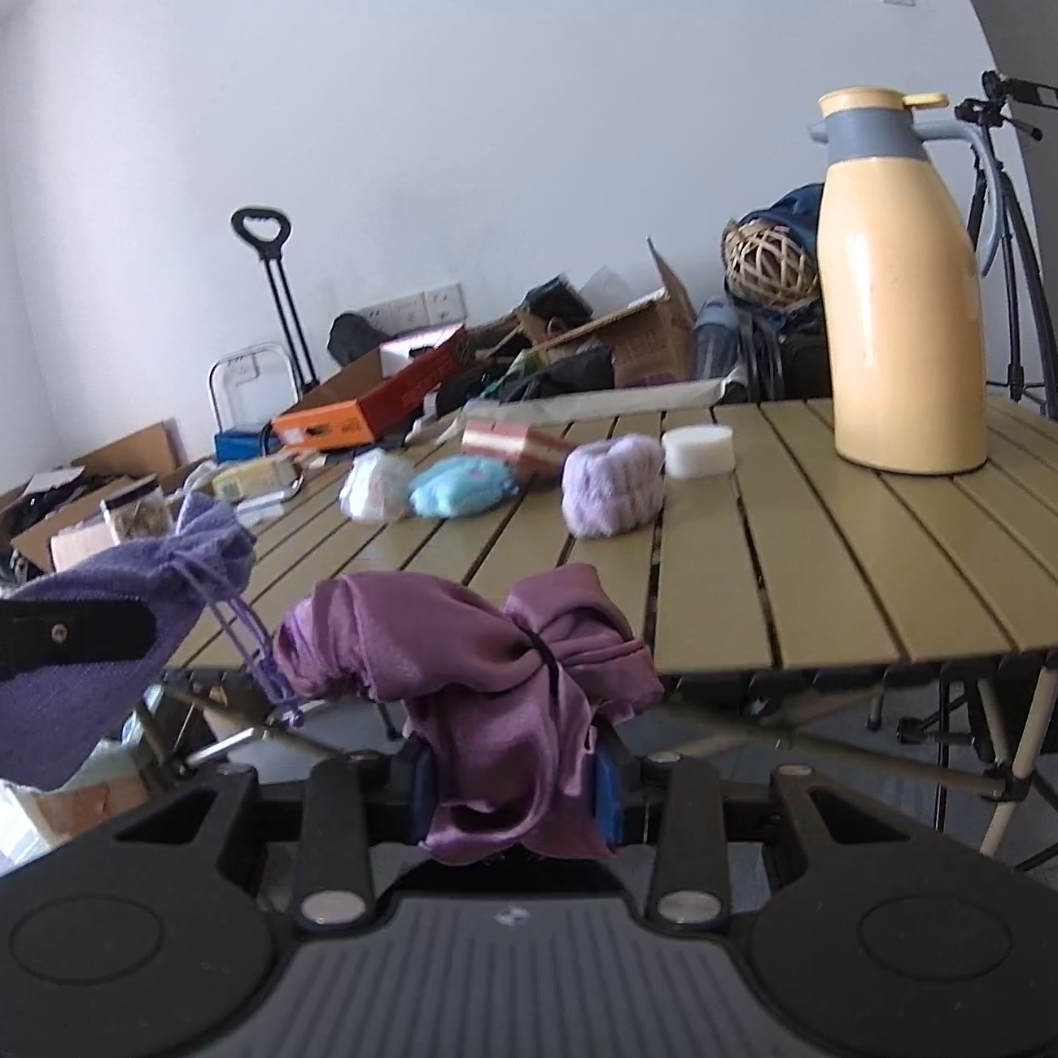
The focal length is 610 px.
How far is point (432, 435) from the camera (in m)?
0.857
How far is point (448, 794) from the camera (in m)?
0.115
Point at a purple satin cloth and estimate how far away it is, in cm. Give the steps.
Pixel: (481, 652)
Endpoints: (464, 586), (475, 862)
Size in pixels = √((475 − 464)² + (862 − 586)²) = 276 px
Real size ≈ 5.8 cm
Depth = focal length × real size ÷ size in pixels = 610 × 5.8 ÷ 276 = 12.8 cm
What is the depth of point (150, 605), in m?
0.148
